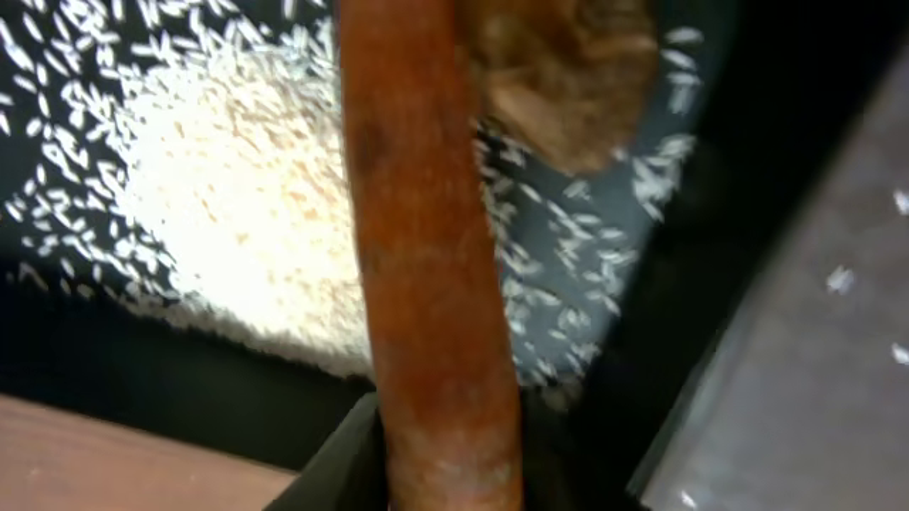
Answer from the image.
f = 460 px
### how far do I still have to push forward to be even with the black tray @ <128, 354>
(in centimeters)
Roughly 6.9 centimeters.

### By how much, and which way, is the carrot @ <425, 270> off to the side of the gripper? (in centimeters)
0.4 centimeters left.

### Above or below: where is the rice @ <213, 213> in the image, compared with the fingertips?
Above.

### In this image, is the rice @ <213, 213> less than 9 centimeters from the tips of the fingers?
No.

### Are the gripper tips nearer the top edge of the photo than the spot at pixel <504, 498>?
Yes.

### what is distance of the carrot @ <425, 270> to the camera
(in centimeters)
Roughly 7.4 centimeters.

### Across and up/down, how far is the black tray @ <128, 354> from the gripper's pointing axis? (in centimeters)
12.5 centimeters left and 3.8 centimeters down.

